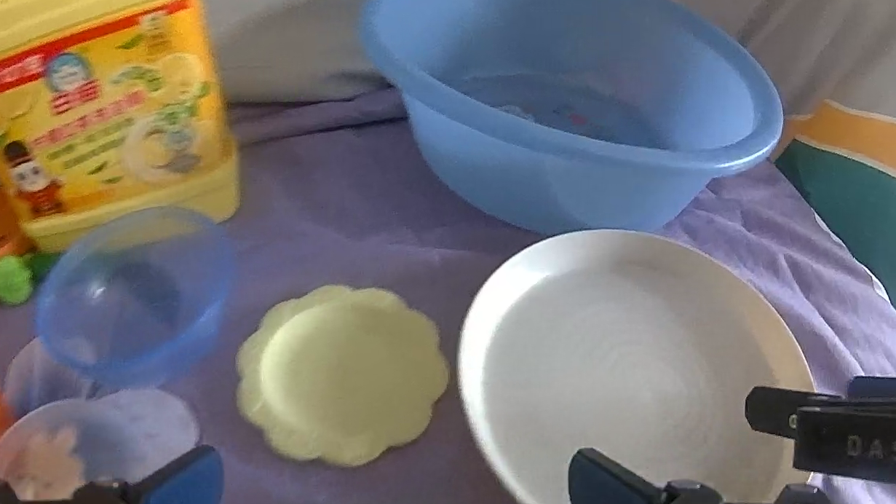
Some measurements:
1. If the ratio of the length of the blue bowl at pixel 568,97 to the length of the small yellow scalloped plate at pixel 345,373 were reported as less than 1, would that be an error?
yes
2. If each were laid down on its own shelf, which would need the longer shelf, the small yellow scalloped plate at pixel 345,373 or the blue bowl at pixel 568,97?
the blue bowl
